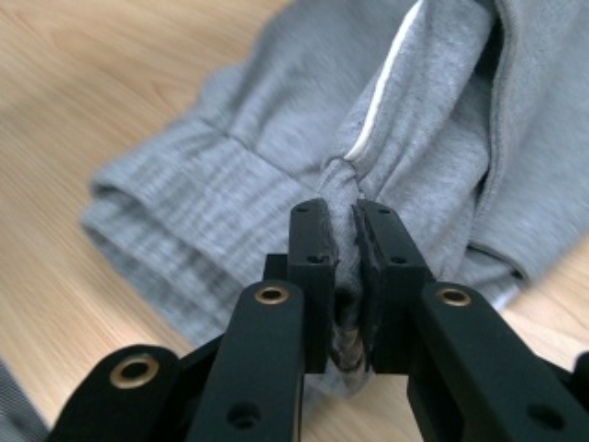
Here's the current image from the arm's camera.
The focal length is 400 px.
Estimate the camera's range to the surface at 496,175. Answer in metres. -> 0.140
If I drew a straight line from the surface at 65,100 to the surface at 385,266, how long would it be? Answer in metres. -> 0.246
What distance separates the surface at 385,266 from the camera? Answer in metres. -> 0.074
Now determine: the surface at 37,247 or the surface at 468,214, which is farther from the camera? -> surface at 37,247
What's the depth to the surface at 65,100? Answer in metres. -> 0.245
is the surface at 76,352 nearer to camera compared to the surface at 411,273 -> no
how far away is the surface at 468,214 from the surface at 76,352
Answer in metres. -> 0.149
